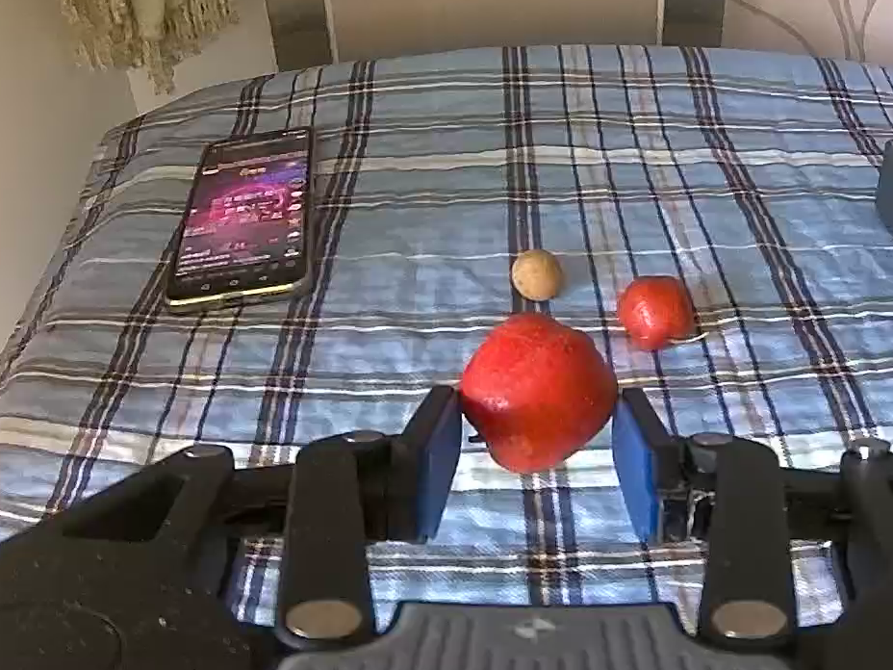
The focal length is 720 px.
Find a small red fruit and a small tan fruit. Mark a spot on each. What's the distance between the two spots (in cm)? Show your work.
Small red fruit: pixel (656, 312), depth ≈ 29.1 cm
Small tan fruit: pixel (535, 274), depth ≈ 32.2 cm
Difference in the image plane ≈ 5.2 cm
Depth difference = 32.2 - 29.1 = 3.1 cm
Total distance = √(difference in the image plane² + depth difference²) = √(5.2² + 3.1²) = 6.1 cm
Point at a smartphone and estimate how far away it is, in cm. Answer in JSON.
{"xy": [247, 215], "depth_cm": 37.5}
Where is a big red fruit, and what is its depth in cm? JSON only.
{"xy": [538, 393], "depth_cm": 14.1}
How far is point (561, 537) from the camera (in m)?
0.231
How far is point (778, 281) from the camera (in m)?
0.335
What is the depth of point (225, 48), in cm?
57.8
